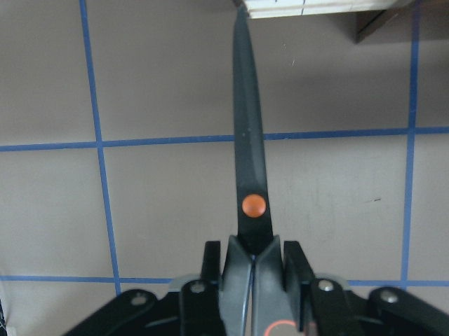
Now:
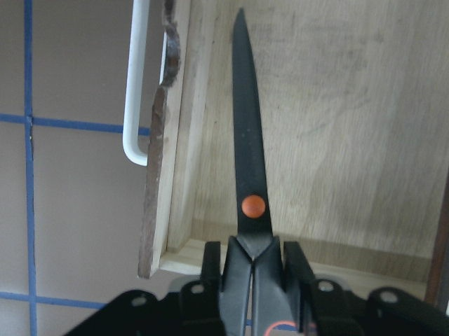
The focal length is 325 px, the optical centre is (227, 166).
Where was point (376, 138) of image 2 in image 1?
out of view
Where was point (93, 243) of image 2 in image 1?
[144, 86]
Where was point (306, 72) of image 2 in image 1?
out of view
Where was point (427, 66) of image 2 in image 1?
out of view
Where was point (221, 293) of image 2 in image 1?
moved
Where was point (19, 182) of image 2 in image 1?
[79, 43]
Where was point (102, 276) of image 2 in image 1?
[155, 114]
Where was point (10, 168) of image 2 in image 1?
[70, 32]
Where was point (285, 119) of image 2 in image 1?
out of view
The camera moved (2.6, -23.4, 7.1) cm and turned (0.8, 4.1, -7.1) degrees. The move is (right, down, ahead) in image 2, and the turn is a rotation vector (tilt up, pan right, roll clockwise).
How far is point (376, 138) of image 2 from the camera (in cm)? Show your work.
Match in image 1: out of view, so can't triangulate
Depth ≈ 26.1 cm
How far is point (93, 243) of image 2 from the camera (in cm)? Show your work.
Match in image 1: (144, 86)
Lens distortion: small
Without the rotation = (144, 86) rotated by (-0.8, -4.1, 7.1) degrees = (130, 78)
Disparity in y = 78 − 243 = -165 px
Pixels from centre = 78 − 166 = -88 px
Depth = (focal length × move down − pixels from centre × move ahead) / disparity = (325 × (-23.4) − (-88) × 7.1) / (-165) = (-7605 − (-624.8)) / (-165) = -6980.2 / (-165) = 42.3 cm
